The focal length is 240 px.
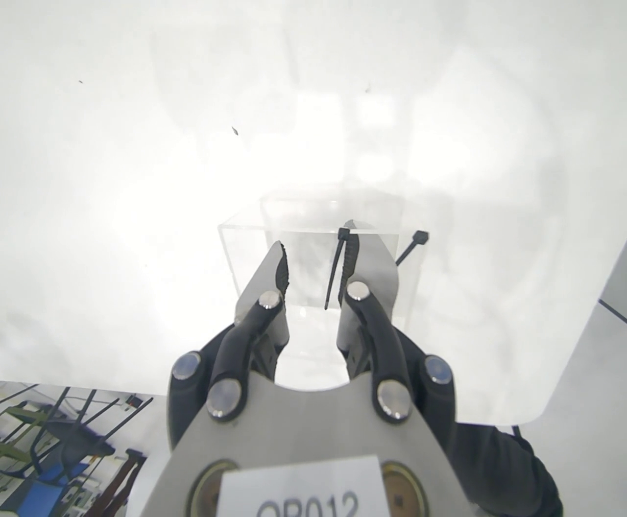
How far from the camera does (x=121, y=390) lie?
330mm

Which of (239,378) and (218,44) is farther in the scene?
(218,44)

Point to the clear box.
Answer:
(234, 244)

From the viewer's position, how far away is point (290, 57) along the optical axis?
10.0 centimetres

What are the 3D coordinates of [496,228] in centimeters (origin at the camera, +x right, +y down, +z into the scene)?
(10.1, -1.0, 12.4)

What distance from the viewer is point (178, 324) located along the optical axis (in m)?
0.222

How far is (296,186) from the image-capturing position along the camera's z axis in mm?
132

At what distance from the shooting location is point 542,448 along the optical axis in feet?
5.257

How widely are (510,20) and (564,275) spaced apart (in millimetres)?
135

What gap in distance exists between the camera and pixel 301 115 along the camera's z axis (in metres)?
0.112

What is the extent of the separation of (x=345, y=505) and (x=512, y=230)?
143mm

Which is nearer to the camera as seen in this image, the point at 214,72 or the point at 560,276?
the point at 214,72

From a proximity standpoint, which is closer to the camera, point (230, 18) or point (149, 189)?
point (230, 18)

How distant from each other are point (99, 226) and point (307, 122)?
0.188m

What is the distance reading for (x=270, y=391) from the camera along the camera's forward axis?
63 millimetres

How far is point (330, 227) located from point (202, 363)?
0.100m

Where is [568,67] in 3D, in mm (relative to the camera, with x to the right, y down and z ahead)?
(99, -71, 86)

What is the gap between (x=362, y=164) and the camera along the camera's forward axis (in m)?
0.119
